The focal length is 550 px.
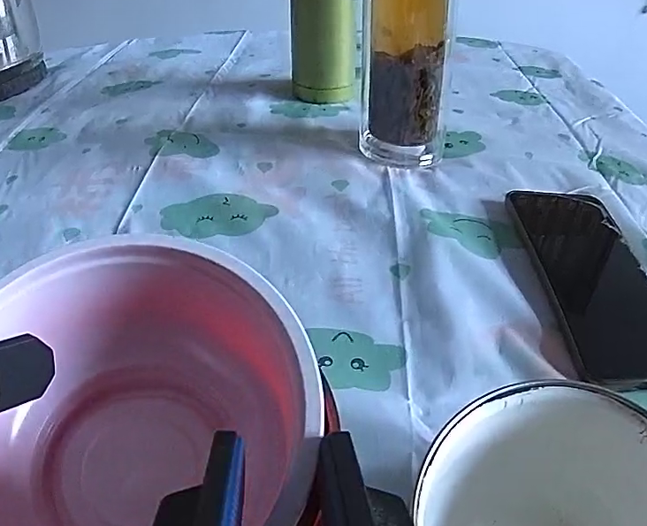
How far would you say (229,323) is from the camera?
16.1 cm

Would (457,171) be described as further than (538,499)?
Yes

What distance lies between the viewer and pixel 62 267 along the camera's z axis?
15.5cm

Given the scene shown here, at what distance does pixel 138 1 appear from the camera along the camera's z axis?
163.9 centimetres

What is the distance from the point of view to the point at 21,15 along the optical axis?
0.534m

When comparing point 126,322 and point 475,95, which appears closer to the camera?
point 126,322

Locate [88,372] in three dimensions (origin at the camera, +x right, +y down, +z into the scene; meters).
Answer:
(-0.079, 0.037, 0.170)

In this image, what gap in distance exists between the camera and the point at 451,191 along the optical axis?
361mm

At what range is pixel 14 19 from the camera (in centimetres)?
52.5

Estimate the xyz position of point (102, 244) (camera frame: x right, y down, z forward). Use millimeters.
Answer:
(-68, -6, 159)

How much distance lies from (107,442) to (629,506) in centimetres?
18.5

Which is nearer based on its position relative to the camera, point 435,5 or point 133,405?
point 133,405

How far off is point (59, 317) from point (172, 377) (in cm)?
4.3

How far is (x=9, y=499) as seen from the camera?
0.446 ft

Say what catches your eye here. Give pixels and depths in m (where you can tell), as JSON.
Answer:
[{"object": "white enamel bowl", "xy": [568, 495], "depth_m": 0.174}, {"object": "black phone", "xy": [599, 287], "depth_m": 0.277}, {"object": "glass tea bottle", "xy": [409, 9]}, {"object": "cloud-print tablecloth", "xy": [91, 194], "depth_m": 0.354}, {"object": "green flask", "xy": [323, 0], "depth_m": 0.430}]

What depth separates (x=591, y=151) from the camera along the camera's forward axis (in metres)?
0.430

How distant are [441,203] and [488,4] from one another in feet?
5.242

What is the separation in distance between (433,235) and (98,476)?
0.737 feet
